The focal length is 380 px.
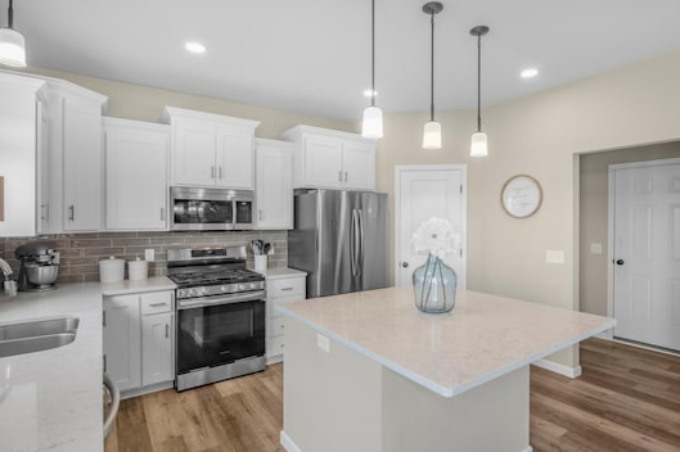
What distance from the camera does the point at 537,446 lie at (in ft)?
7.75

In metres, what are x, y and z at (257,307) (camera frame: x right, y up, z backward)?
(-0.75, -0.75, -3.59)

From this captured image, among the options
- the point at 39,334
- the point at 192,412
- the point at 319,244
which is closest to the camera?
the point at 39,334

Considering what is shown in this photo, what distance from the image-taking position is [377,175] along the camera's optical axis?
179 inches

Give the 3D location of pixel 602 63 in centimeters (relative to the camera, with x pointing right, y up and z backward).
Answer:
(212, 131, -292)

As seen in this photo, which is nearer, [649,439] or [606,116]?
[649,439]

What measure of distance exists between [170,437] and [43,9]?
2769 mm

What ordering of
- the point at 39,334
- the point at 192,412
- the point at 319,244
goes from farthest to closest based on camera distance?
the point at 319,244 → the point at 192,412 → the point at 39,334

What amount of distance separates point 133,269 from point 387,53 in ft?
9.20

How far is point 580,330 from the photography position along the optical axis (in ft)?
5.67

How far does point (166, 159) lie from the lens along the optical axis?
11.4ft

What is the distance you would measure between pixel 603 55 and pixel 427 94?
4.94ft

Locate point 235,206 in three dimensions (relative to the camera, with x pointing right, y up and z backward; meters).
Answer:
(-0.99, 0.19, -3.75)

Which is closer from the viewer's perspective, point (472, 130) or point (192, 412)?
point (192, 412)

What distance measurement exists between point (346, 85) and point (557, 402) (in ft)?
10.6

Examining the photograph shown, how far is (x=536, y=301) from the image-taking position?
12.0 ft

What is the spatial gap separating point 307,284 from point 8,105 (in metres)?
2.60

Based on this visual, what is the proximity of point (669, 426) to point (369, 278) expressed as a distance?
268 cm

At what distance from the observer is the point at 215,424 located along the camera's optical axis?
9.07 feet

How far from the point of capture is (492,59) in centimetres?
292

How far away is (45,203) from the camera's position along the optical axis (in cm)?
280

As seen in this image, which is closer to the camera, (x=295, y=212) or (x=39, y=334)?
(x=39, y=334)

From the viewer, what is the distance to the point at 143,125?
337 cm
